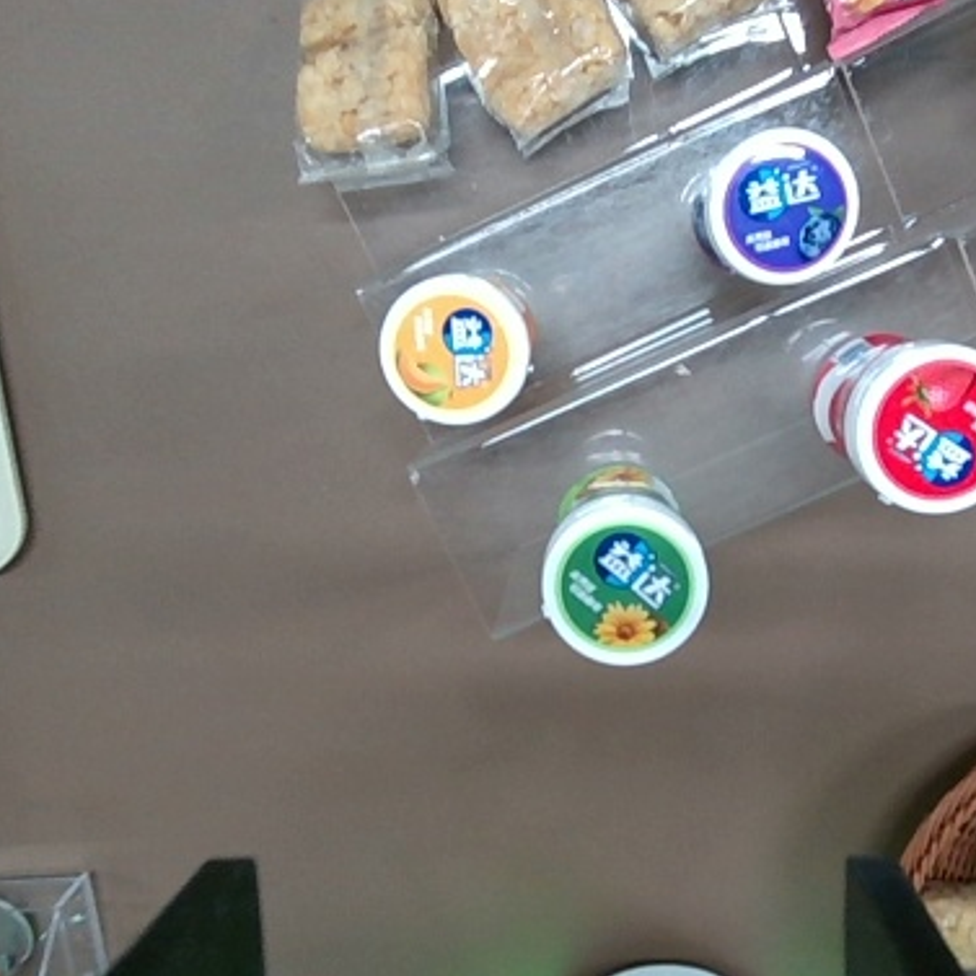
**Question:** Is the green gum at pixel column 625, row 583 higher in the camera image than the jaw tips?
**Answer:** yes

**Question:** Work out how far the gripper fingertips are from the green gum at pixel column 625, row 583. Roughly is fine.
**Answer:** approx. 7 inches

